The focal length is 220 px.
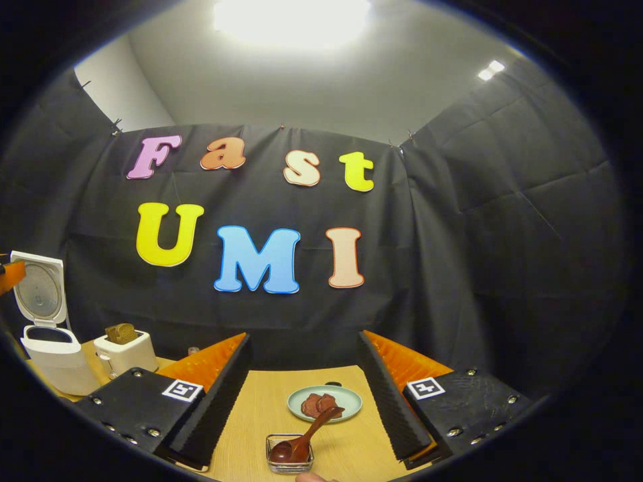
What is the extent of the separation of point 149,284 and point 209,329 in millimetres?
346

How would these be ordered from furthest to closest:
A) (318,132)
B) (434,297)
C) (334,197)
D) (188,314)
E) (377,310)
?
(318,132) → (334,197) → (377,310) → (434,297) → (188,314)

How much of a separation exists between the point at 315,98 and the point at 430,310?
8.336 feet

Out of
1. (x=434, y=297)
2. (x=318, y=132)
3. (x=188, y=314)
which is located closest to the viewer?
(x=188, y=314)

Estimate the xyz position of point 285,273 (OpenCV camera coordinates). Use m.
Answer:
(-0.145, 0.150, 0.865)

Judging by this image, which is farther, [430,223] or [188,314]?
[430,223]

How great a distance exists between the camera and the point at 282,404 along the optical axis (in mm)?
423

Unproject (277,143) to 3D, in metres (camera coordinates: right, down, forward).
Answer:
(-0.233, -0.617, 1.075)

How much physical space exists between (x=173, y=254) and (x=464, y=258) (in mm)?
1210

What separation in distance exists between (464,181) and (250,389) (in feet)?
4.059

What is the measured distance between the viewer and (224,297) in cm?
77.0

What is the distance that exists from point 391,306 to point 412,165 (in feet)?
3.095

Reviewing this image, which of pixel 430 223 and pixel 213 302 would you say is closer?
pixel 213 302

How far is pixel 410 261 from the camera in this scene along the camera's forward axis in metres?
0.963

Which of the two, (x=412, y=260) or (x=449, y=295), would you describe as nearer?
(x=449, y=295)

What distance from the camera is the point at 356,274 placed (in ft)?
3.065

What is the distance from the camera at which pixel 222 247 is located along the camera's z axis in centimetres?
82.3

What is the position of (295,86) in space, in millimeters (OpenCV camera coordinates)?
(-230, -1939, 1771)

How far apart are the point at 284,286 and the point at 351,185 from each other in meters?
0.673

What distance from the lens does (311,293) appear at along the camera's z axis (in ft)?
2.839

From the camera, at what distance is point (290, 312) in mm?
819

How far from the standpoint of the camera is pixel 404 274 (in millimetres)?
948

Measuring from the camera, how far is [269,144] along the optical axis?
1056mm
